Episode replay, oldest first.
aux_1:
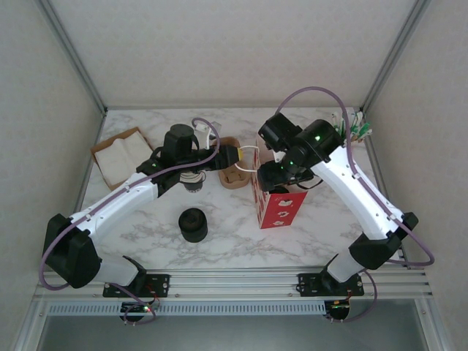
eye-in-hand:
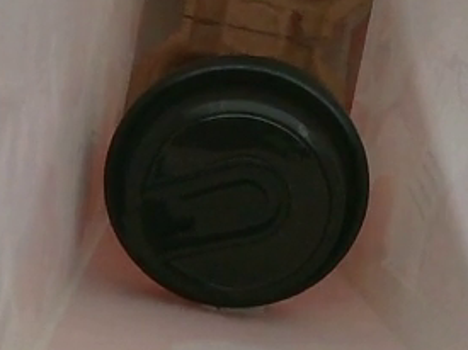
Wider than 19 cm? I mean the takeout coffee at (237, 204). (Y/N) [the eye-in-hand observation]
N.

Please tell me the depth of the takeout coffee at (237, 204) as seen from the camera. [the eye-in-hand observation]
21.8 cm.

